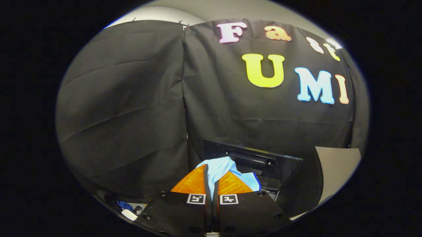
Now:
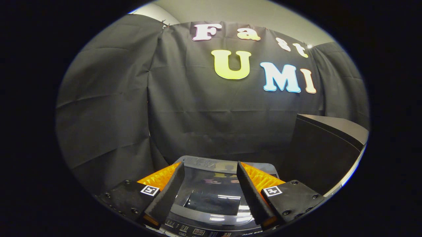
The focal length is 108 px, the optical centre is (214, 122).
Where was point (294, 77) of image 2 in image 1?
[329, 86]
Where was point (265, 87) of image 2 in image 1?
[299, 97]
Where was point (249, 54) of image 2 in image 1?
[282, 58]
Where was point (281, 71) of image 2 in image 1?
[316, 79]
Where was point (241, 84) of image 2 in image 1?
[275, 92]
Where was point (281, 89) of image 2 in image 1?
[315, 99]
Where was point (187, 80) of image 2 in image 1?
[220, 88]
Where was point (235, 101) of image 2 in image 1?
[268, 110]
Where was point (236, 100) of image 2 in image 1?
[269, 109]
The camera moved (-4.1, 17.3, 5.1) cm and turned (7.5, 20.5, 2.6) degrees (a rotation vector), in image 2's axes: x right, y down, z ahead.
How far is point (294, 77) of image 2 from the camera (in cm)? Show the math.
Match in image 1: (329, 86)
Lens distortion: too large to triangulate
Depth ≈ 67.8 cm
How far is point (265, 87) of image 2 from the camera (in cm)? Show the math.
Match in image 1: (299, 97)
Lens distortion: too large to triangulate
Depth ≈ 75.8 cm
